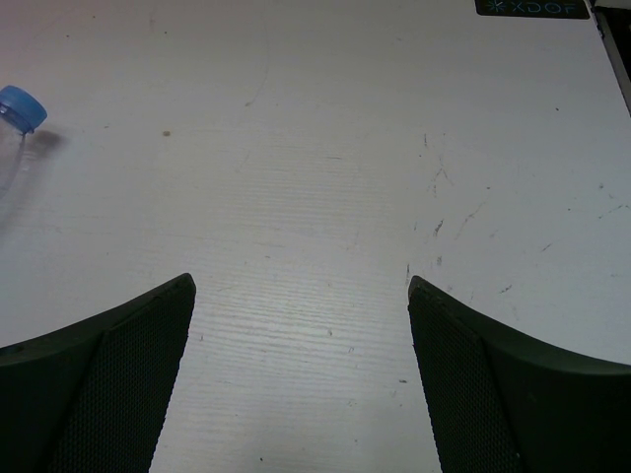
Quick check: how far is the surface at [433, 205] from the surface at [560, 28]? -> 255 millimeters
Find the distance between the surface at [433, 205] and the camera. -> 285 millimeters
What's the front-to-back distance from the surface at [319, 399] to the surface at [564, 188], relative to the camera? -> 63 millimeters
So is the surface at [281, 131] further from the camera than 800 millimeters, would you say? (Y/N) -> N
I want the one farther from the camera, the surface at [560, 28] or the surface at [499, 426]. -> The surface at [560, 28]
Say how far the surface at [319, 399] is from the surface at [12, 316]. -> 211 millimeters
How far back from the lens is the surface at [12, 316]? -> 254 millimeters
